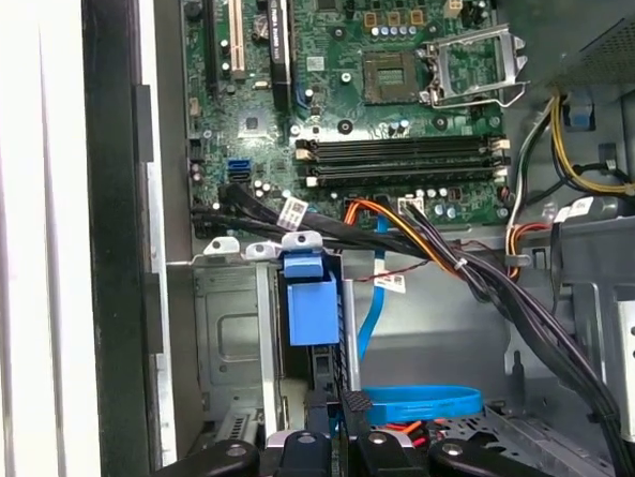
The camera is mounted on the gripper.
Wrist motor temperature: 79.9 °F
Input: Find the depth of point [522, 66]. Give it in centimeters. Roughly is fine.
Output: 32cm.
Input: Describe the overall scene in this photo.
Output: The view looks down into an open computer case with a green circuit board at the top and bundles of black, orange and yellow wires running across it. Blue plastic parts and flat blue cables sit in the lower half of the metal case. Dark gripper parts show along the bottom edge.
Input: Does the point near [310, 300] fall at a range of less than 40cm from the camera?
Output: Yes.
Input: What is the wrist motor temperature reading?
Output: 79.9 °F
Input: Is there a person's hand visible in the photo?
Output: No.
